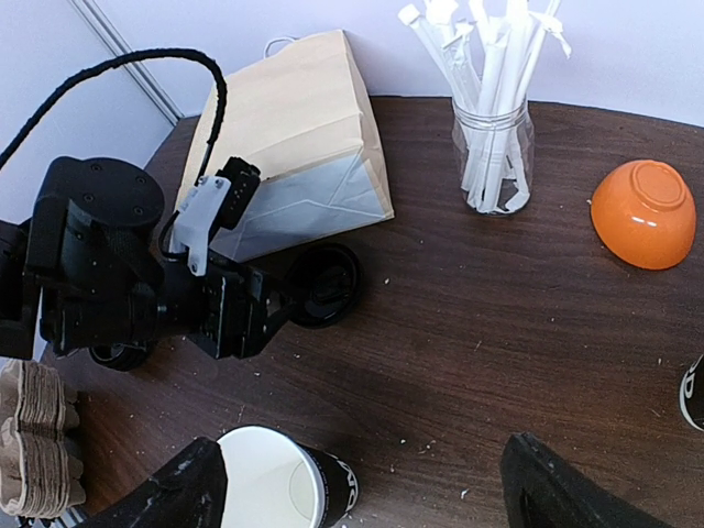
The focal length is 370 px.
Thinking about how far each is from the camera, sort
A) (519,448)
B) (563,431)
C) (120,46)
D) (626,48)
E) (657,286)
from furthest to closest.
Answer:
(120,46), (626,48), (657,286), (563,431), (519,448)

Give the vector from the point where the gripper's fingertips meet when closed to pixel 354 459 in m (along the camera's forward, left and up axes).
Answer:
(0.192, 0.004, -0.112)

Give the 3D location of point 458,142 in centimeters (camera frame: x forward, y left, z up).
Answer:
(30.5, -8.8, 10.3)

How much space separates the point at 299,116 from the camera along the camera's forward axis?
35.8 centimetres

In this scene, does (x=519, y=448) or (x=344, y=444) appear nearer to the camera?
(x=519, y=448)

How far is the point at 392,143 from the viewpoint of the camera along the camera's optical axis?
45.8 centimetres

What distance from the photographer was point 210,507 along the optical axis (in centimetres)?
8.0

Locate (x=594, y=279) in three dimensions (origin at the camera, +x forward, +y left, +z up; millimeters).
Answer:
(290, -214, -17)

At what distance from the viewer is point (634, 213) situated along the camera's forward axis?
0.263 meters

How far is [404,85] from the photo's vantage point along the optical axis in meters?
0.493

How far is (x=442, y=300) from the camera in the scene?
332 mm

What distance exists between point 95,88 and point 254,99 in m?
0.476

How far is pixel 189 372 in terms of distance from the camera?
381 millimetres

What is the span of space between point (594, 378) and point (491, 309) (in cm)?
11.0

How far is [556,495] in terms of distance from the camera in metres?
0.061

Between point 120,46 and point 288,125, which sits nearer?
point 288,125

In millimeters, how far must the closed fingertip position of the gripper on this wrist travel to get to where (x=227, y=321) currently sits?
185

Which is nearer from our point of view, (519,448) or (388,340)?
(519,448)

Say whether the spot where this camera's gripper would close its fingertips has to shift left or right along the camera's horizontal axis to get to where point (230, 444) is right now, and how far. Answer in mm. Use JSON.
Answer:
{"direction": "left", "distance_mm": 84}

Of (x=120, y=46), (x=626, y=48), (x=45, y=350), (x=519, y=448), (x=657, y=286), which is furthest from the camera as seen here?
(x=120, y=46)

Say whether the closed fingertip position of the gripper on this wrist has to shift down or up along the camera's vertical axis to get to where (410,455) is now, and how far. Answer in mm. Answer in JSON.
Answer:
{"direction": "down", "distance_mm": 102}

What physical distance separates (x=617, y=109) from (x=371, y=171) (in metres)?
0.349

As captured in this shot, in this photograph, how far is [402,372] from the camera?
12.23 inches

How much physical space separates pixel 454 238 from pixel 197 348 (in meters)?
0.308

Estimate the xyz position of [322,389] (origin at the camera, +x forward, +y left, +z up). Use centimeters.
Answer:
(32.5, 3.1, -11.7)

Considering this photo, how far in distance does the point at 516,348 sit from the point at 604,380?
82mm

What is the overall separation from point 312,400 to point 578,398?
0.753 ft
